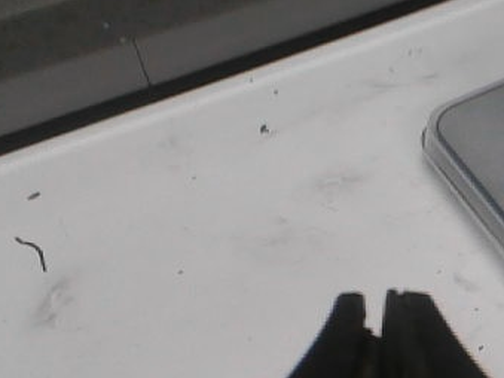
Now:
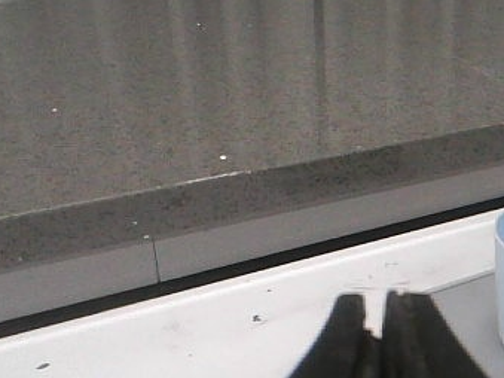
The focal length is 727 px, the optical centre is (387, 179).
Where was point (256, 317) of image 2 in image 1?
[264, 128]
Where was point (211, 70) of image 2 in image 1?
out of view
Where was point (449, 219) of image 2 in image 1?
out of view
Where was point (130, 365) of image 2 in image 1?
[128, 190]
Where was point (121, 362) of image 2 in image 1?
[118, 187]
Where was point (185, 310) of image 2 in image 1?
[182, 118]
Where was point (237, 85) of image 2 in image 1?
out of view
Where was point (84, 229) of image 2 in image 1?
[45, 39]
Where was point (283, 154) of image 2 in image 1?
out of view
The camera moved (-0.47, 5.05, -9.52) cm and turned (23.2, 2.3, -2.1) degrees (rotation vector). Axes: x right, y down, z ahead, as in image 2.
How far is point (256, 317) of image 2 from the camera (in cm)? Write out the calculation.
In image 1: (264, 128)
Lens distortion: small
Without the rotation = (264, 128) rotated by (-23.2, -2.3, 2.1) degrees = (222, 427)
Disparity in y = 427 - 317 = 110 px
Pixels from centre = 427 - 179 = 248 px
Depth = (focal length × move down - pixels from centre × move ahead) / disparity = (727 × 5.05 - 248 × (-9.52)) / 110 = (3671.35 - (-2360.96)) / 110 = 6032.31 / 110 = 54.8 cm
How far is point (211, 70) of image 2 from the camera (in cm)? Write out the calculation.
In image 1: out of view, so can't triangulate
Depth ≈ 77.3 cm
